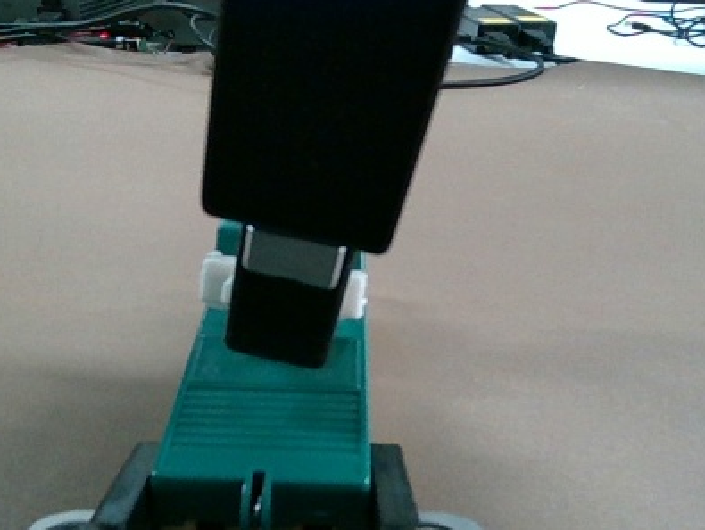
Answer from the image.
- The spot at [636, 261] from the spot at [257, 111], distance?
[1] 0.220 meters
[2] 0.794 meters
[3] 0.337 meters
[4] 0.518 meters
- 1
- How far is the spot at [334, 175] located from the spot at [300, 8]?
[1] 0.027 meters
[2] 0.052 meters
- 1
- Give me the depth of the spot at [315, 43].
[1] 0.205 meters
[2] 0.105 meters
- 2
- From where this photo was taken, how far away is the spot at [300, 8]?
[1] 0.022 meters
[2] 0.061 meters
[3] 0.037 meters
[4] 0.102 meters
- 4
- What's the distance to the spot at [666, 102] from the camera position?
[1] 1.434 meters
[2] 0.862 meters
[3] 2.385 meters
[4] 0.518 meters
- 4
